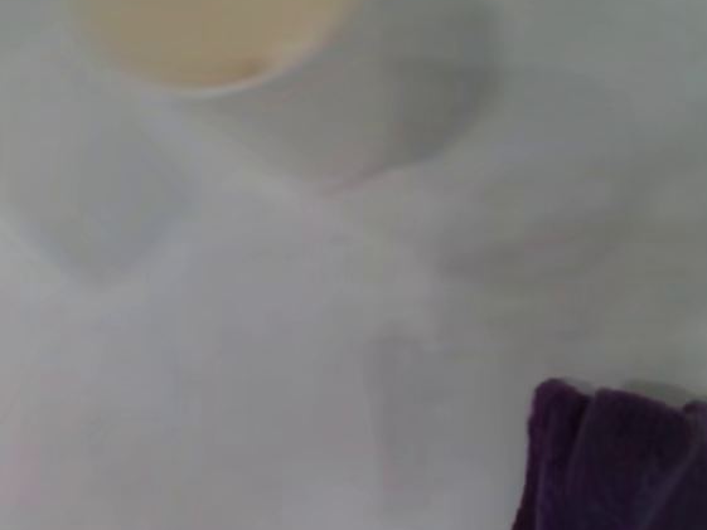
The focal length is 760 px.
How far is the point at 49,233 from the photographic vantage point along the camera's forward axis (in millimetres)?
380

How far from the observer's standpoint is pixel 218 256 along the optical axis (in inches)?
14.30

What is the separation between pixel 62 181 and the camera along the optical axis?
385mm

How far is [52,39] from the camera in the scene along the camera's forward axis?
0.404 metres

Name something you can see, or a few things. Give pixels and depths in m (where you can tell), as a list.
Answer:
- purple rag [628,477]
- white table [213,378]: 0.351 m
- cup [206,18]: 0.361 m

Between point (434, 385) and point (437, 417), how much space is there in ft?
0.045

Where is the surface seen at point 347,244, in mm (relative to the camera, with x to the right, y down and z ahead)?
(-3, -9, 354)

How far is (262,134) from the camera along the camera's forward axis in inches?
14.67

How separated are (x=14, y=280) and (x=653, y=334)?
0.977 feet

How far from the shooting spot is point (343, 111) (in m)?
0.368

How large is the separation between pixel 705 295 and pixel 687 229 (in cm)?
2.9

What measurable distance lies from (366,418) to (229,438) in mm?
62

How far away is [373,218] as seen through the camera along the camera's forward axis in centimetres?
35.5

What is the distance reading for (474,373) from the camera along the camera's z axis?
333mm

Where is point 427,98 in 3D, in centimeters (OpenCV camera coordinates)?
(3.6, -8.0, 36.4)
